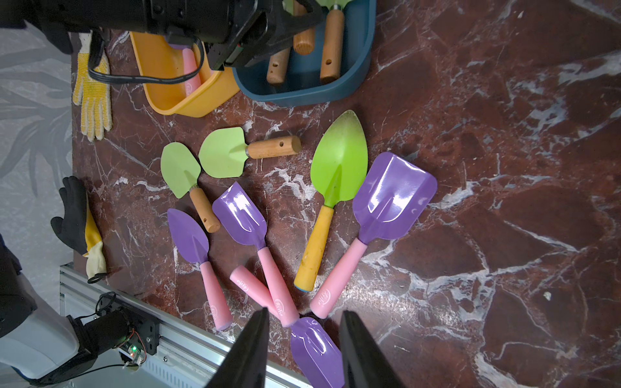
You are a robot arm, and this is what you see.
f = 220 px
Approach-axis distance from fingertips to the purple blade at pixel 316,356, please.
0.112 metres
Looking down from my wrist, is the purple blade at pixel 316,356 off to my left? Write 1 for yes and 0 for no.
0
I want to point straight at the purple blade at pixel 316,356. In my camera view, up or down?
Down
